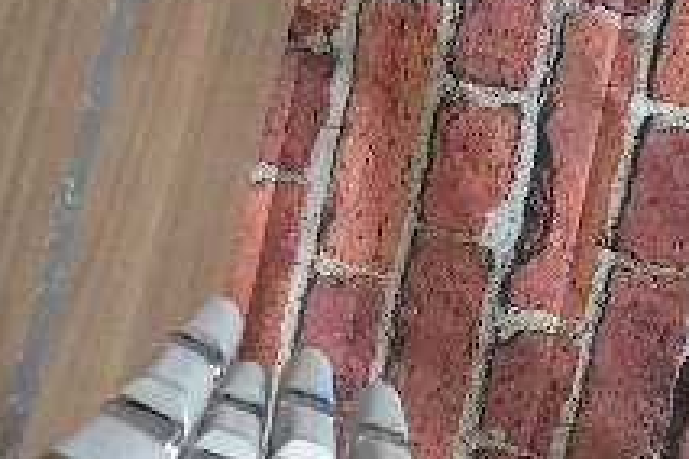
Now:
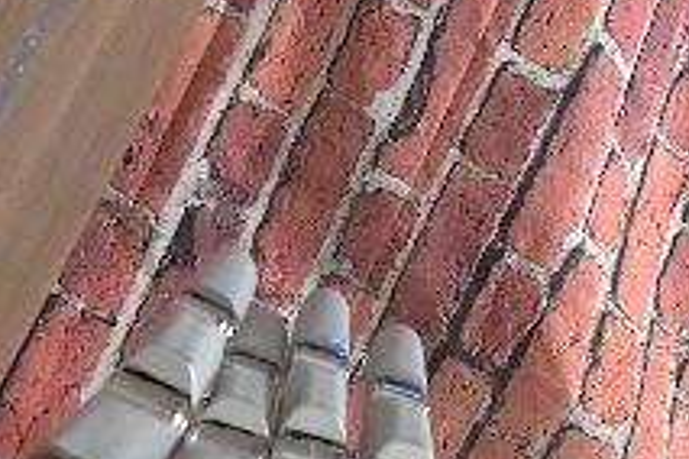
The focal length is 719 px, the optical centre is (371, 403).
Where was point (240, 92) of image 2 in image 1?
[317, 266]
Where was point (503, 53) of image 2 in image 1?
[639, 108]
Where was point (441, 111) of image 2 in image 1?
[576, 209]
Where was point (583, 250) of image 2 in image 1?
out of view
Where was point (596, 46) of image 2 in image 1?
out of view
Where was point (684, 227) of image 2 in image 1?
out of view
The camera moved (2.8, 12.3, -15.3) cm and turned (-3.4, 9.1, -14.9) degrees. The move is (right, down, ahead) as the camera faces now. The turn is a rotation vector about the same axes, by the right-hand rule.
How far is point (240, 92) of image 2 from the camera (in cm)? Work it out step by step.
Same point in image 1: (317, 266)
Lens distortion: small, but non-square pixels can throw off triangulation
Depth by eye ≈ 65.8 cm
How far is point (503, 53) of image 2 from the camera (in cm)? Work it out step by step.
Same point in image 1: (639, 108)
Lens distortion: small, but non-square pixels can throw off triangulation
Depth by eye ≈ 65.0 cm
